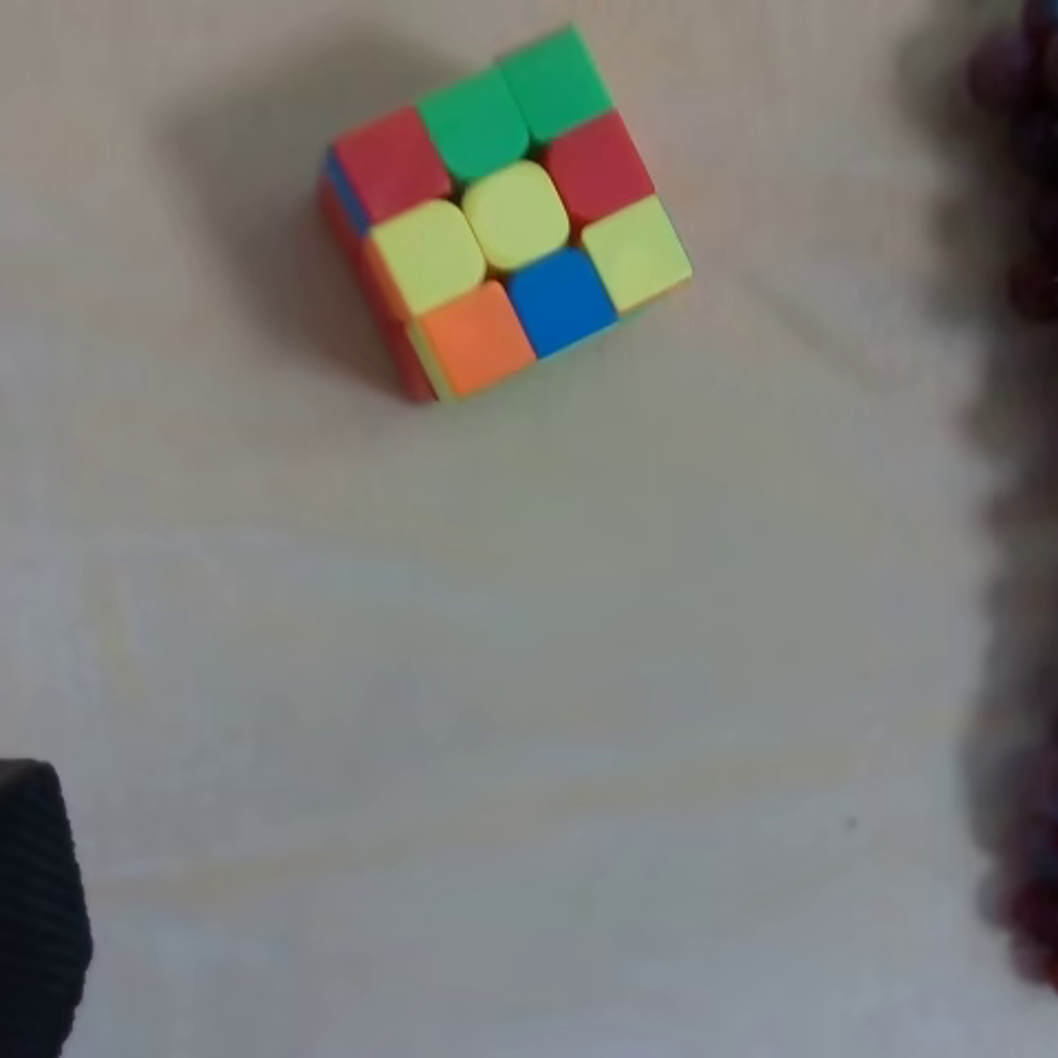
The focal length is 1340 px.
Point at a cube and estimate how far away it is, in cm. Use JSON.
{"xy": [503, 210], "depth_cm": 26.4}
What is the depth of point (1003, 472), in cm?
35.3
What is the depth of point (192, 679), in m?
0.30
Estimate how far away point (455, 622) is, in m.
0.32
